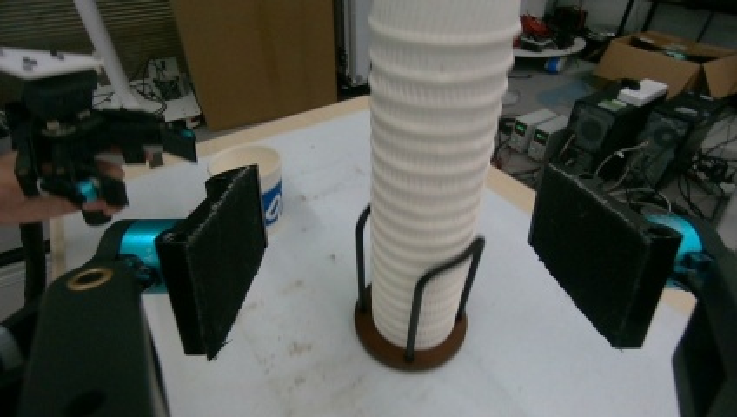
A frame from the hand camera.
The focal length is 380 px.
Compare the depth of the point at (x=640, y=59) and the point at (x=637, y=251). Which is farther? the point at (x=640, y=59)
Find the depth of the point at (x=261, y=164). 0.425 meters
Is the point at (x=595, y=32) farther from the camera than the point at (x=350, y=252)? yes
